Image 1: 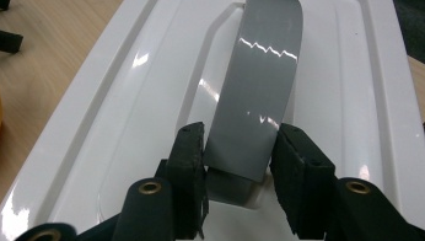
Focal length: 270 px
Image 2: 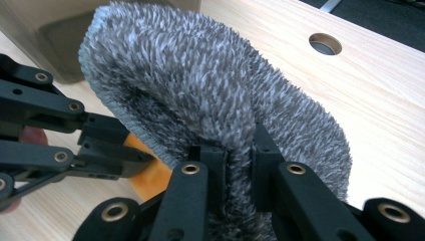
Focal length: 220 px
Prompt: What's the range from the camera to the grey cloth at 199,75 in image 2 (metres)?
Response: approximately 0.080 metres

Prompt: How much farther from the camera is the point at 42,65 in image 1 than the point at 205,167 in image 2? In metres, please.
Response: 0.252 metres

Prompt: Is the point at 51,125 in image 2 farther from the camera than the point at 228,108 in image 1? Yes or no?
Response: yes

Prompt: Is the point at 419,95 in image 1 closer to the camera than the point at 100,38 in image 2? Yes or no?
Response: no

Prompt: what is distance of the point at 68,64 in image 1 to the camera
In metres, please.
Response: approximately 0.324 metres

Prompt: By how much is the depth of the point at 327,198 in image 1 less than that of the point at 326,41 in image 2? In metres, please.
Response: 0.272 metres

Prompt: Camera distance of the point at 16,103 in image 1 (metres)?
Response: approximately 0.295 metres

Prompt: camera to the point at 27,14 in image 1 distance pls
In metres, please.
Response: approximately 0.374 metres

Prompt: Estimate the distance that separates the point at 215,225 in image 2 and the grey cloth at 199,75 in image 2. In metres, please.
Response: approximately 0.058 metres

